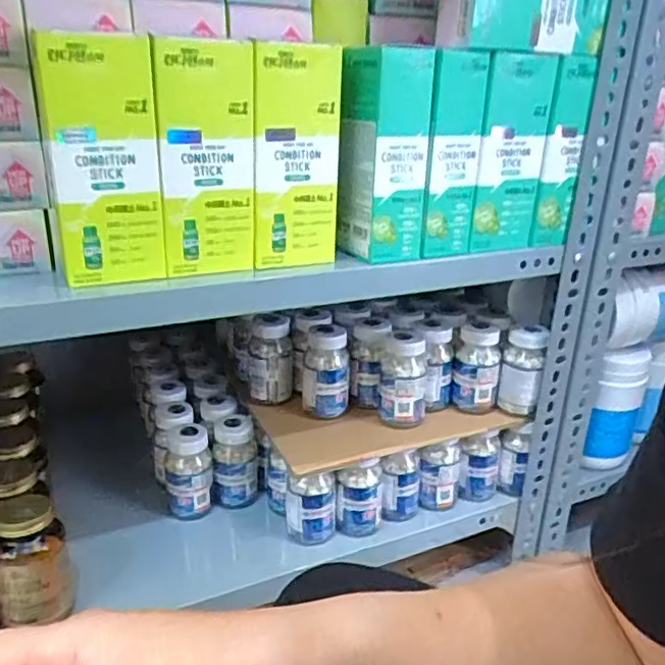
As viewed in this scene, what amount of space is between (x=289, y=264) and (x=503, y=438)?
351 mm

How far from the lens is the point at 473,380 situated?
0.699 meters

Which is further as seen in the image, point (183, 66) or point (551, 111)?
point (551, 111)

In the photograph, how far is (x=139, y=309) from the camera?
1.511 feet

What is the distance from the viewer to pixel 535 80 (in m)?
0.556

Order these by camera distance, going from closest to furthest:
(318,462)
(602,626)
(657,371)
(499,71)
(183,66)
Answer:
(602,626), (183,66), (499,71), (318,462), (657,371)

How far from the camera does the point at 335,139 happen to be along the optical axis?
0.515 metres

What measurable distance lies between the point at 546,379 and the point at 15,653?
0.580 m

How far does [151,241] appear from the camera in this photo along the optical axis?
0.477m

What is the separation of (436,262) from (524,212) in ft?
0.339

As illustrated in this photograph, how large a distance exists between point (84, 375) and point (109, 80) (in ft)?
1.692

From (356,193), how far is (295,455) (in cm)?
25.6

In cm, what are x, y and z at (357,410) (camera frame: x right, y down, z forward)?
(2.8, 8.6, 70.7)

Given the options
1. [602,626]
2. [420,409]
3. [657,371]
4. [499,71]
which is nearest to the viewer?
[602,626]

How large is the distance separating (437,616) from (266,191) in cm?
33.2

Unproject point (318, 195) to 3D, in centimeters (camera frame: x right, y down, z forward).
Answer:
(-1.1, -11.2, 52.2)

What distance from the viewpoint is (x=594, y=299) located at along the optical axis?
67.5 centimetres

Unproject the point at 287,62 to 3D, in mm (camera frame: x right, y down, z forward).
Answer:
(-34, -202, 480)

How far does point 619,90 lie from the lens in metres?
0.595

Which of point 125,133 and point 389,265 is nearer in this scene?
point 125,133

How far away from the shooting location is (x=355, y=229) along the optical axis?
55.4cm

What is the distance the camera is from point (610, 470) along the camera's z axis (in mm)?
803

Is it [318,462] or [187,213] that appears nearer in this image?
[187,213]
